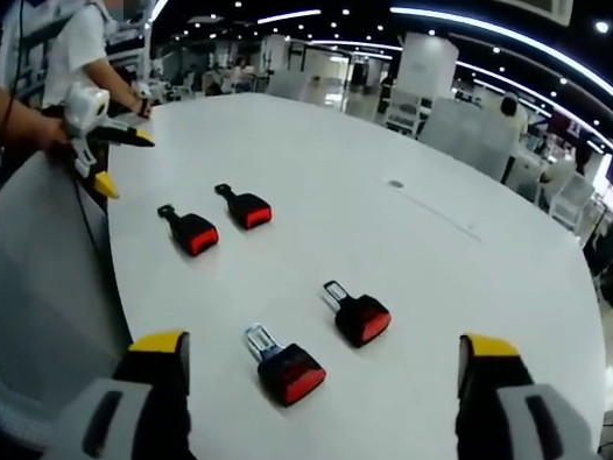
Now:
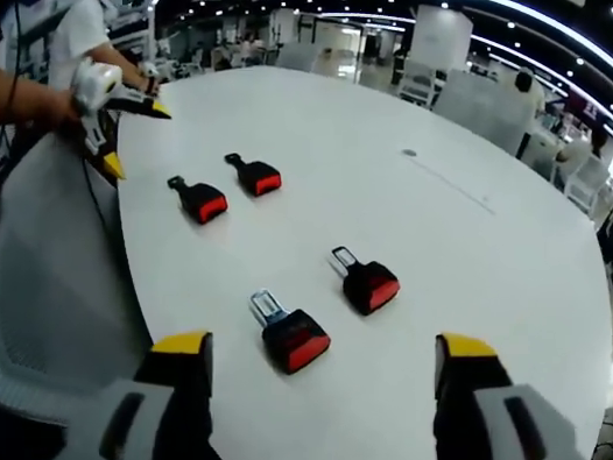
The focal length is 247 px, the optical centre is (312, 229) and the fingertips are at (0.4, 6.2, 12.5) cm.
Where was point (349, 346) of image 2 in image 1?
[343, 378]
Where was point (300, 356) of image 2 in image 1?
[296, 389]
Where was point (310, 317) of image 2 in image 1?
[305, 351]
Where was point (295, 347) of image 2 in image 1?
[291, 380]
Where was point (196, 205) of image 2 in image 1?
[187, 236]
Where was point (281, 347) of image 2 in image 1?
[277, 381]
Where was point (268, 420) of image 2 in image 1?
[266, 451]
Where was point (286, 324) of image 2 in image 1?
[281, 358]
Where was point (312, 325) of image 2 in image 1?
[307, 359]
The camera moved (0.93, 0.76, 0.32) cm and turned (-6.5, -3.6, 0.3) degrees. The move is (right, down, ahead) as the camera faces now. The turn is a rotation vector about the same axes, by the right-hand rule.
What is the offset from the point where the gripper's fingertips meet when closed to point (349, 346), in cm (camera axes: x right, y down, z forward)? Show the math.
In image 1: (343, 378)
Lens distortion: too large to triangulate
Estimated depth ≈ 22.2 cm
Right of the camera ≈ 3.6 cm
Down from the camera ≈ 11.6 cm
Offset = (right, down, depth) - fingertips = (3.6, 11.6, 22.2) - (0.4, 6.2, 12.5) = (3.2, 5.4, 9.7) cm
Is that point where the fingertips would close? no
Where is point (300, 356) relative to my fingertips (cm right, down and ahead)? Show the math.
In image 1: (296, 389)
Lens distortion: too large to triangulate
Estimated depth ≈ 19.3 cm
Right of the camera ≈ -1.1 cm
Down from the camera ≈ 11.1 cm
Offset = (right, down, depth) - fingertips = (-1.1, 11.1, 19.3) - (0.4, 6.2, 12.5) = (-1.5, 4.9, 6.8) cm
Is that point where the fingertips would close? no
